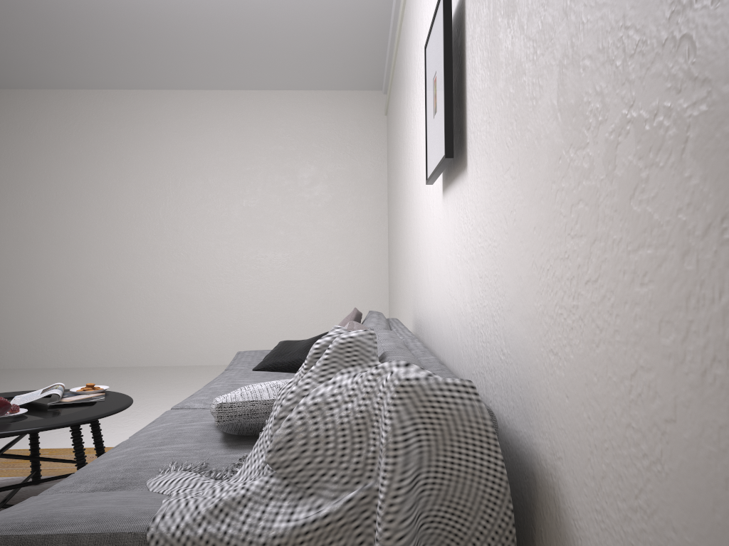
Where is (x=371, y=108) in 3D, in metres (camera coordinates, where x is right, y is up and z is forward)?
(-0.22, 1.96, 7.46)

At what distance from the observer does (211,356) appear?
7.33 m

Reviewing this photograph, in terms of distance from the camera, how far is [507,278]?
1.48 metres

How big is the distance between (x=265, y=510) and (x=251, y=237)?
6.38 metres

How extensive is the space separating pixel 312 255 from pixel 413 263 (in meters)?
3.57

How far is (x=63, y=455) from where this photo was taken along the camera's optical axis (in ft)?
11.5

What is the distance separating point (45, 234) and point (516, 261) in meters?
7.24

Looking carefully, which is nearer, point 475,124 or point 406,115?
point 475,124

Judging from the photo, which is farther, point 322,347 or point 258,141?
point 258,141

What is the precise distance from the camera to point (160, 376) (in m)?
6.49

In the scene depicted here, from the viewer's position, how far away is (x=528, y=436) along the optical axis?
4.32ft

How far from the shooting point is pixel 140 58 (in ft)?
20.7

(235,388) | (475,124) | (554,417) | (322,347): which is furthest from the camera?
(235,388)

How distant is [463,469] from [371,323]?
1845mm

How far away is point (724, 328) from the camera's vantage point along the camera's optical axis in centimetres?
61

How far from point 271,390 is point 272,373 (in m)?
1.43

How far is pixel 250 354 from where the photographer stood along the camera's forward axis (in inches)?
158

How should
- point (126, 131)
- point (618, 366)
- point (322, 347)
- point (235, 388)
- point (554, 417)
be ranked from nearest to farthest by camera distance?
1. point (618, 366)
2. point (554, 417)
3. point (322, 347)
4. point (235, 388)
5. point (126, 131)

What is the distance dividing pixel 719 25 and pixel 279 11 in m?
5.18

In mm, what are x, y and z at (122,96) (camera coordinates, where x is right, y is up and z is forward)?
(-3096, 2059, 7312)

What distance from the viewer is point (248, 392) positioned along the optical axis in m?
1.96

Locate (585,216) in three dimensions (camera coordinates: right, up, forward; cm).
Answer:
(30, 9, 97)
